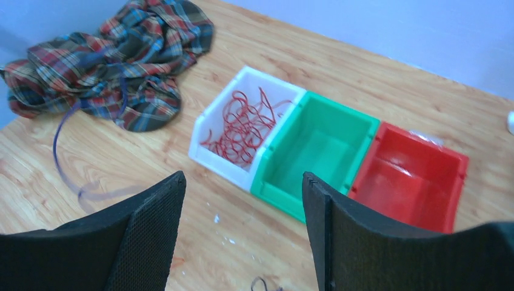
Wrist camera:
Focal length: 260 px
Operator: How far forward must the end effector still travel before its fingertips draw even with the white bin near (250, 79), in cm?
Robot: 30.0
